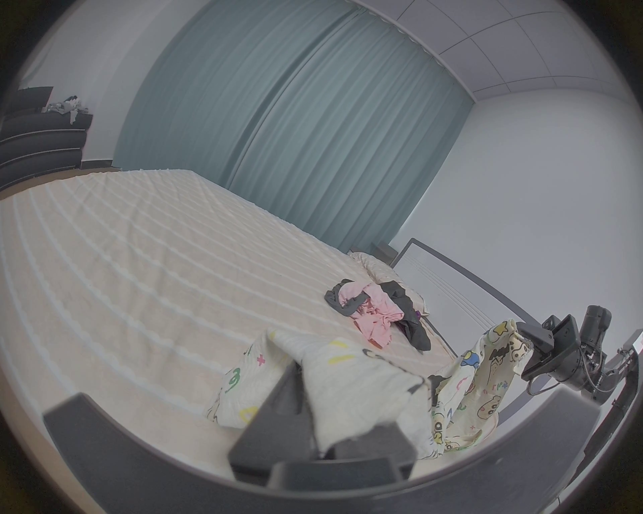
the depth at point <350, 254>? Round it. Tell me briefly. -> From the lens, point <350, 254> is about 156 cm away.
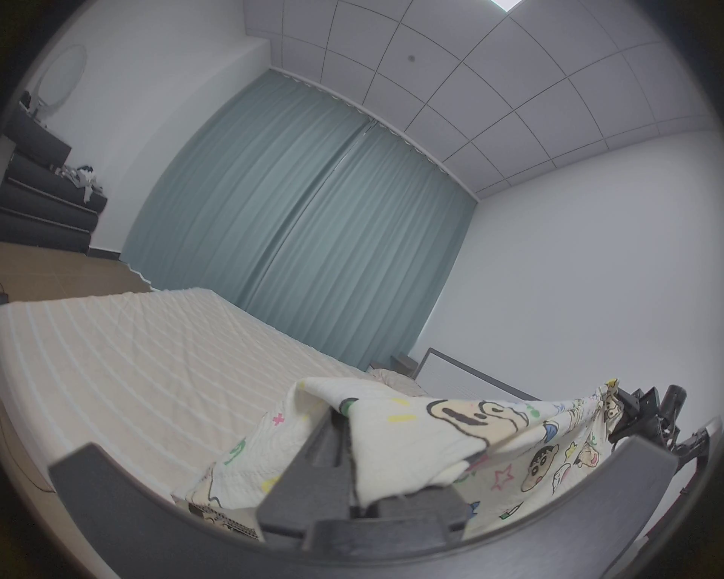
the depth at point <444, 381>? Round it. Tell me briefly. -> From the lens, point <444, 381> is about 144 cm away.
